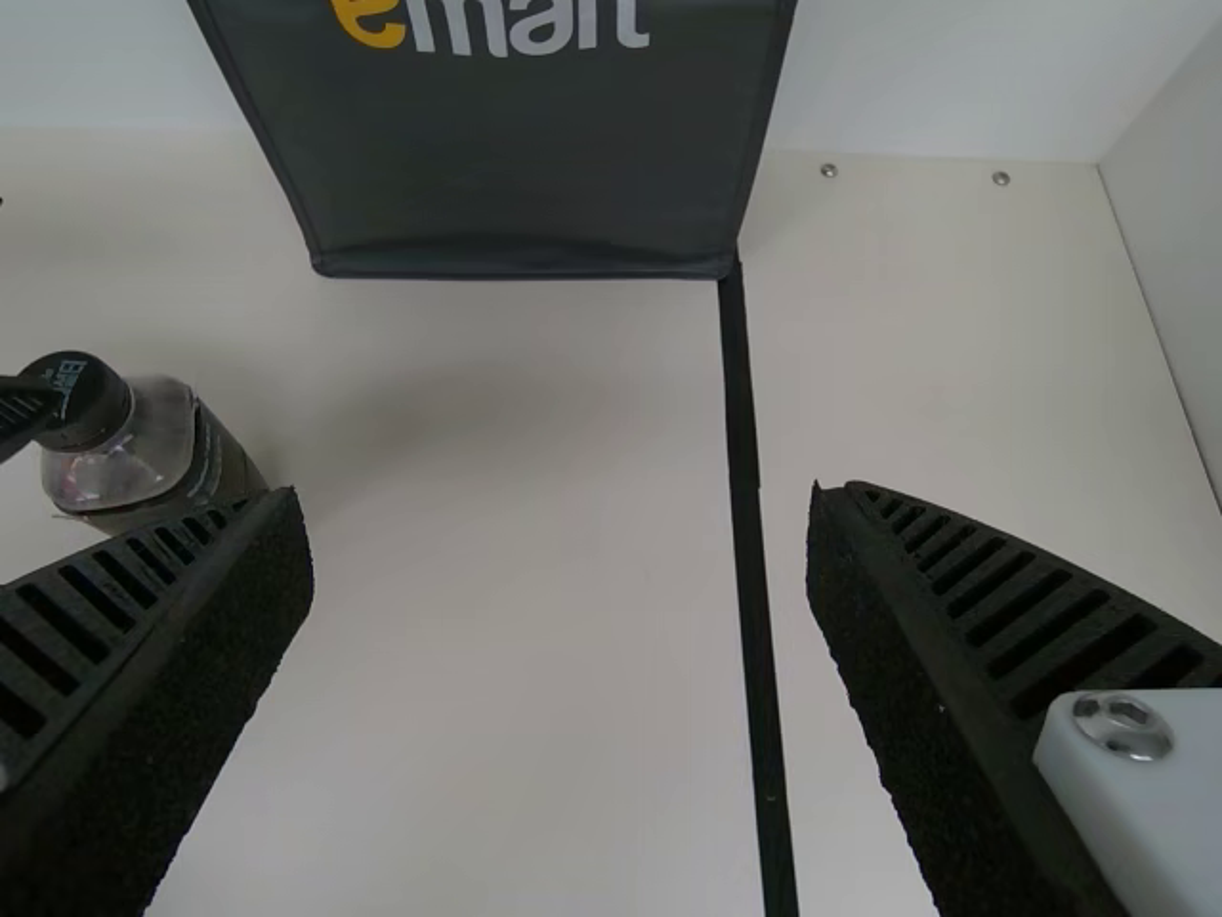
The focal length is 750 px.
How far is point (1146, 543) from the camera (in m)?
0.47
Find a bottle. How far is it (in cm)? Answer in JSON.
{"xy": [138, 453], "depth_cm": 32.4}
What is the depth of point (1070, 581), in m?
0.08
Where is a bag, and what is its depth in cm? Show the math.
Location: (447, 138)
Edges: (258, 139), (762, 139)
Apparent size = 762 − 258 = 504 px
Real size ≈ 29.0 cm
Depth = focal length × real size / apparent size = 750 × 29.0 / 504 = 43.2 cm
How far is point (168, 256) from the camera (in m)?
0.53
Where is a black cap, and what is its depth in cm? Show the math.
Location: (96, 409)
Edges: (69, 351), (91, 448)
Apparent size = √((91 − 69)² + (448 − 351)²) = 99 px
Real size ≈ 4.1 cm
Depth = focal length × real size / apparent size = 750 × 4.1 / 99 = 31.1 cm
